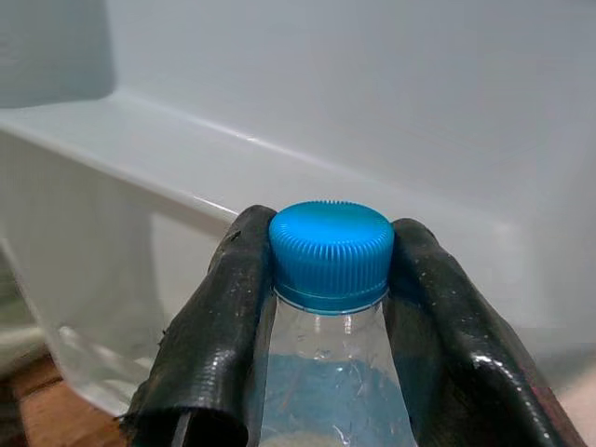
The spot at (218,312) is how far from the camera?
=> 60 mm
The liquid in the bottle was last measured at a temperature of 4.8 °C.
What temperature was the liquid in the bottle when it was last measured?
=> 4.8 °C
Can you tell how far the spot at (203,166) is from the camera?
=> 204 mm
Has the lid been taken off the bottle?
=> No, it's still on.
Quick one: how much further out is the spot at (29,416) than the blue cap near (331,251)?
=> 408 mm
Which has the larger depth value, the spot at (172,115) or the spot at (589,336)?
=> the spot at (172,115)
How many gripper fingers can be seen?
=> There are two gripper fingers in view.
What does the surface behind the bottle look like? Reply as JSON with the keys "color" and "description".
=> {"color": "white", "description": "smooth, slightly shiny surface with a ledge"}
